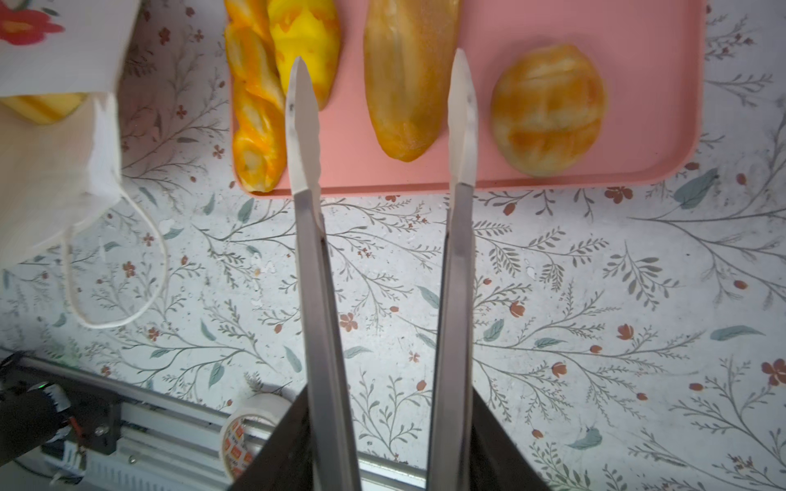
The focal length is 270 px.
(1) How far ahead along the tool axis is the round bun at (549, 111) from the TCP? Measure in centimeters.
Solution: It's 13.1 centimeters.
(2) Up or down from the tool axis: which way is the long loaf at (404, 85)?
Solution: In gripper coordinates, pointing straight at the long loaf at (404, 85) requires the gripper to move up.
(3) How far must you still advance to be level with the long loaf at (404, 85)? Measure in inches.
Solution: 6.2 inches in the pointing direction.
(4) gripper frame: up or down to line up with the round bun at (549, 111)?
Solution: In the end effector's frame, the vertical direction toward the round bun at (549, 111) is up.
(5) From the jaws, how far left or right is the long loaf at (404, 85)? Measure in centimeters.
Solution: About 1.2 centimeters to the right, I think.
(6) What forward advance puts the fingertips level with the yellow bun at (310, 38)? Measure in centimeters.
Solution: 20.8 centimeters more.
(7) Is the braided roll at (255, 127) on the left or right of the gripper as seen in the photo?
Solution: The braided roll at (255, 127)? left.
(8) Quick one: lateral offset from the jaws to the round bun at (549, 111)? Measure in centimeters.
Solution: It's 10.5 centimeters to the right.
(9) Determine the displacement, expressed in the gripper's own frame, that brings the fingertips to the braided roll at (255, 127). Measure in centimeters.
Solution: Move the gripper 11.7 centimeters to the left, 6.1 centimeters up and 19.9 centimeters forward.
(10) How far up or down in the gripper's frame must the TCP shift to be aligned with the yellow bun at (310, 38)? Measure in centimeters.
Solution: The up/down offset of the yellow bun at (310, 38) from the tool axis, in gripper coordinates, is 12.4 centimeters up.
